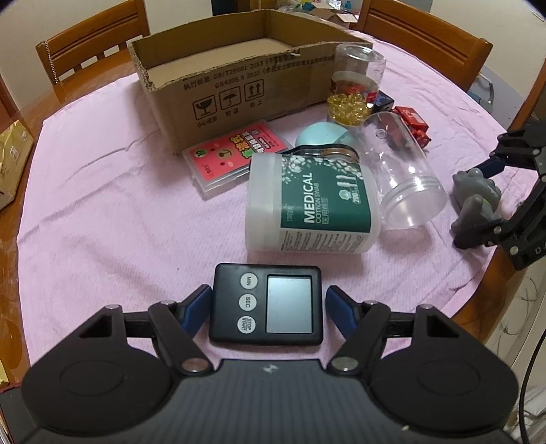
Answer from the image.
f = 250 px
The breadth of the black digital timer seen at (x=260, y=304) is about 6 cm.
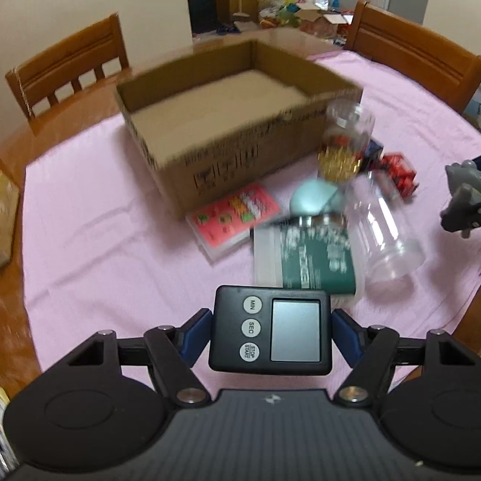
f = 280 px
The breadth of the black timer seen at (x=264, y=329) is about 6 cm.
